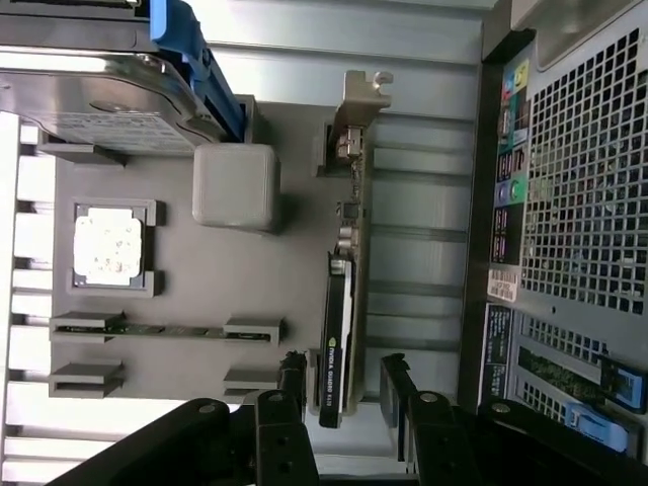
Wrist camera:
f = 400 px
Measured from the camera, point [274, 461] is 78 mm away.
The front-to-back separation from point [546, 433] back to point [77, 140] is 141 mm.
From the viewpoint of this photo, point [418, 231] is 286 mm away.
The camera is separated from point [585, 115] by 183 mm.
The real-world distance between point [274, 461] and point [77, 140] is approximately 230 mm.
